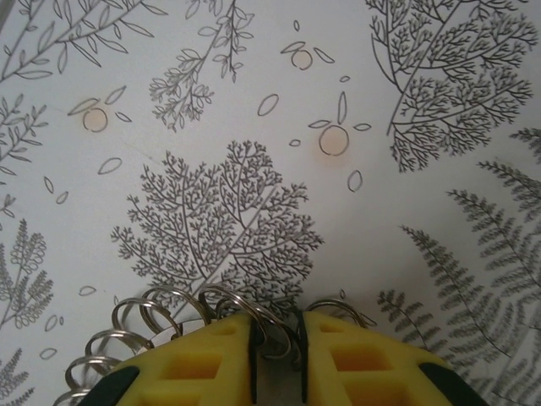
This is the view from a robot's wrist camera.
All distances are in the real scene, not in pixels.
Operator: distance from the spot at pixel 46,270 to the spot at pixel 299,104?
Robot: ~94 mm.
Operator: distance from the spot at pixel 441,92 to the spot at pixel 368,299?
Robot: ~67 mm.
Operator: distance from the spot at pixel 99,155 to the spot at pixel 278,258?
Robot: ~63 mm.
Operator: What depth would a depth sensor at the camera report for the spot at pixel 441,92?
Robot: ~99 mm.
